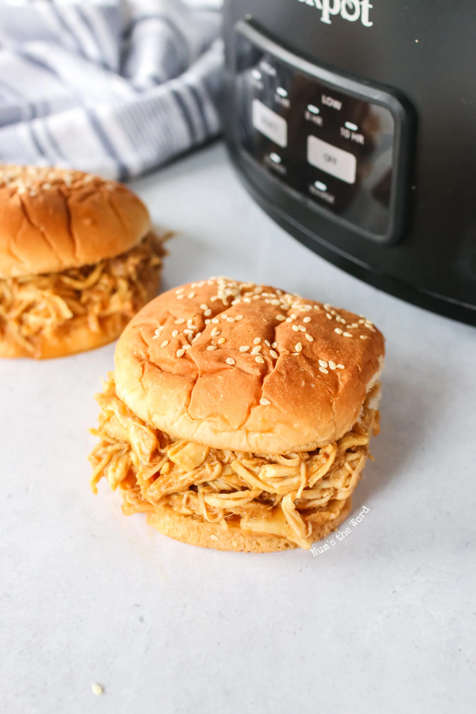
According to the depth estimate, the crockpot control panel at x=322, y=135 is forty-eight centimetres from the camera.
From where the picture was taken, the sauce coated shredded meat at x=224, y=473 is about thirty-nine centimetres away.
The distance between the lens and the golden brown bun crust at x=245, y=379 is thirty-eight centimetres.
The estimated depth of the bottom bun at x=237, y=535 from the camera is thirty-nine centimetres.
